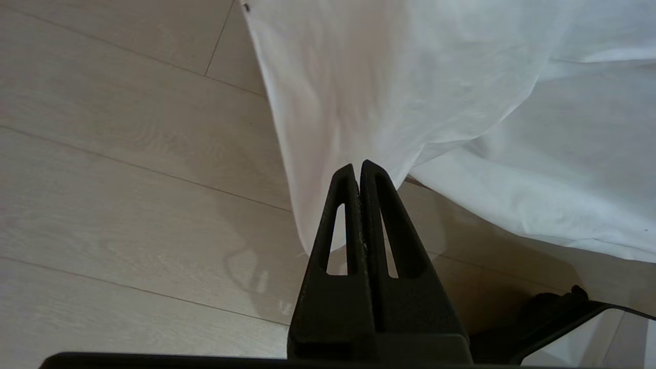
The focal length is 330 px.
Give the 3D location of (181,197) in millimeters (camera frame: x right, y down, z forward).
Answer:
(-255, 16, 579)

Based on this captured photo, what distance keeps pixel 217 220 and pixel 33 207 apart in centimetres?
28.3

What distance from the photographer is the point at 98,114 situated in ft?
1.860

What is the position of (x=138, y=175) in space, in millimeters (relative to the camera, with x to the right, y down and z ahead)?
(-324, -21, 568)

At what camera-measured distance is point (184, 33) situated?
61.5 cm

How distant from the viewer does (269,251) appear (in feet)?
1.969

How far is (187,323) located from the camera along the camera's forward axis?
0.556 meters

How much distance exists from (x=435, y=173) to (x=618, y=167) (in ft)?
0.514

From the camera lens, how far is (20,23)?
55.7 centimetres

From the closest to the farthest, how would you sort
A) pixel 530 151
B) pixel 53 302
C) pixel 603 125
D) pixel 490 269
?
pixel 603 125 < pixel 530 151 < pixel 53 302 < pixel 490 269

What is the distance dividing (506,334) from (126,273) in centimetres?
69.1

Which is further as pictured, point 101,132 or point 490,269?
point 490,269

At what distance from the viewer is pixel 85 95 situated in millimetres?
566

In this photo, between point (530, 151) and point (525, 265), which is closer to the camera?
point (530, 151)

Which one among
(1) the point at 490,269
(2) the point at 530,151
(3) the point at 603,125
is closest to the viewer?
(3) the point at 603,125

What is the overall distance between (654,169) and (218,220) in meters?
0.567

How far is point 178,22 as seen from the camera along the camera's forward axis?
61.5cm

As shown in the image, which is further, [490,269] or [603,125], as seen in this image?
[490,269]

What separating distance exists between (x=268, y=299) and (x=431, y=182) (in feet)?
1.265

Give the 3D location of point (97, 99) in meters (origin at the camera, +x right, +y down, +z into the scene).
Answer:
(-0.396, -0.153, 0.570)

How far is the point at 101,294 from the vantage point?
1.748 feet

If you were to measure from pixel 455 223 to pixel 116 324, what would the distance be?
0.644 meters

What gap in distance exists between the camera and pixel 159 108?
591 millimetres
